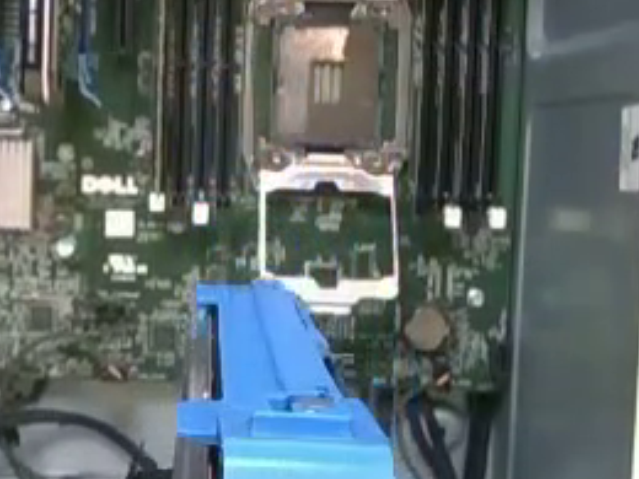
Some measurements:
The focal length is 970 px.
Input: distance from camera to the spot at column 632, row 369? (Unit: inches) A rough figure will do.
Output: 13in
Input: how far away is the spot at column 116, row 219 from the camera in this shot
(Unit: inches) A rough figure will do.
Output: 18in
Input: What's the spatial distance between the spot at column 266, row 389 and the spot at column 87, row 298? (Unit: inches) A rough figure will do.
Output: 13in
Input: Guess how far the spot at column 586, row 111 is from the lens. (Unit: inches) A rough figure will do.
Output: 16in
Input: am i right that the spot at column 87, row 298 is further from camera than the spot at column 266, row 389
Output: yes
